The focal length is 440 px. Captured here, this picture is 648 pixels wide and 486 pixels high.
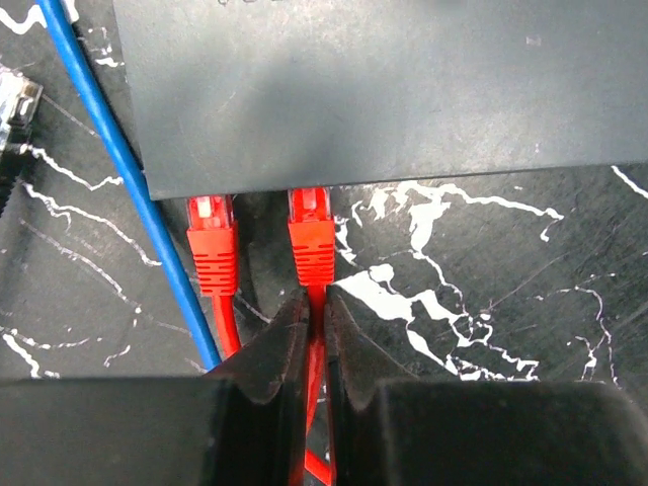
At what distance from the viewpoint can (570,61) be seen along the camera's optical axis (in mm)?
105

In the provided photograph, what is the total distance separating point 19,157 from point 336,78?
0.320ft

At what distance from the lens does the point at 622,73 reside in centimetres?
10.5

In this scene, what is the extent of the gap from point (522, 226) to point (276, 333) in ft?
0.316

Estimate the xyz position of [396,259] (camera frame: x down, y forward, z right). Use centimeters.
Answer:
(0.6, 15.3, 2.5)

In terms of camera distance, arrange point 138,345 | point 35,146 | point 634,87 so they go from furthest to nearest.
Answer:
point 138,345 > point 35,146 > point 634,87

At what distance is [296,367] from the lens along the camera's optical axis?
0.280 ft

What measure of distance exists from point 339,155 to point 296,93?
0.019m

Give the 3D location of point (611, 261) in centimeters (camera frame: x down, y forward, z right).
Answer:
(0.7, 15.6, 10.3)

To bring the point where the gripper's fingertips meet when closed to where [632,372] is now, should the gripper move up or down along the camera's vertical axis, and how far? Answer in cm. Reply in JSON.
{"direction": "down", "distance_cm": 3.3}

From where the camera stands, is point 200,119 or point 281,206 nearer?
point 200,119

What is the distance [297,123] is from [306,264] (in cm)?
4.1

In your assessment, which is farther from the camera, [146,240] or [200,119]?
[146,240]

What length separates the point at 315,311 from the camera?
0.135m

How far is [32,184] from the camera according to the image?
140mm

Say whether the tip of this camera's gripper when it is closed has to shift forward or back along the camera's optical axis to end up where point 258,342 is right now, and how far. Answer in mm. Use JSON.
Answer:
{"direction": "back", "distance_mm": 52}

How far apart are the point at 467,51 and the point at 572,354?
0.127 metres

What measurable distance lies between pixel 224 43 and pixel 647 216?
149mm

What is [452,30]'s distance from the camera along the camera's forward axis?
0.104 meters

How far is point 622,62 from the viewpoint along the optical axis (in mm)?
104

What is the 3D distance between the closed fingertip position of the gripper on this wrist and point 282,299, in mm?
15

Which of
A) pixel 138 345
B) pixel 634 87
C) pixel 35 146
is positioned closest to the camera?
pixel 634 87

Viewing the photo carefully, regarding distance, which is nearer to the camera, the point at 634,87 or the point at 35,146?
the point at 634,87

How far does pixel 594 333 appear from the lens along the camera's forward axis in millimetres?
167

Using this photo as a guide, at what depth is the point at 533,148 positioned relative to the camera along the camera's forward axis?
0.111m

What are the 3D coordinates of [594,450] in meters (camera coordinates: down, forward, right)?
(0.015, 0.030, 0.019)

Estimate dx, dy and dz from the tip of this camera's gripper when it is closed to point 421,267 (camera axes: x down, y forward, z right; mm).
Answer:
(-10, 5, 37)
